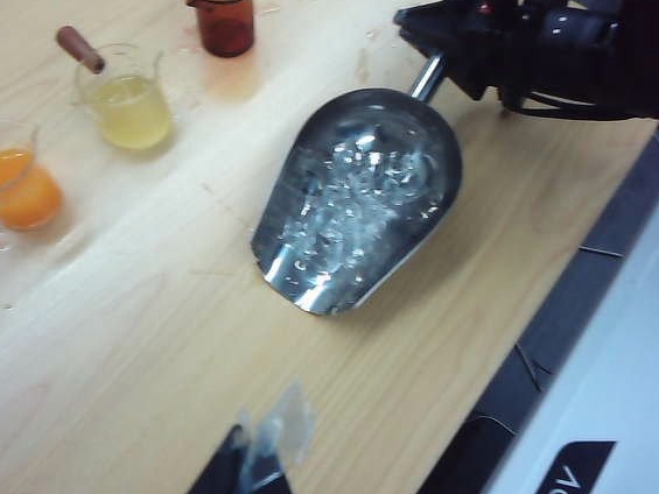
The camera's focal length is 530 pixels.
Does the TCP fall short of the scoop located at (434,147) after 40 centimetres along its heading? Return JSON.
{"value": false}
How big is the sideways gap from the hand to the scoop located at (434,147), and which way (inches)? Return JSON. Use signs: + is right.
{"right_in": 4.0}
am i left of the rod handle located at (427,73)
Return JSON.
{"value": true}
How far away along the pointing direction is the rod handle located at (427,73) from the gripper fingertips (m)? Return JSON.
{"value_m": 0.337}
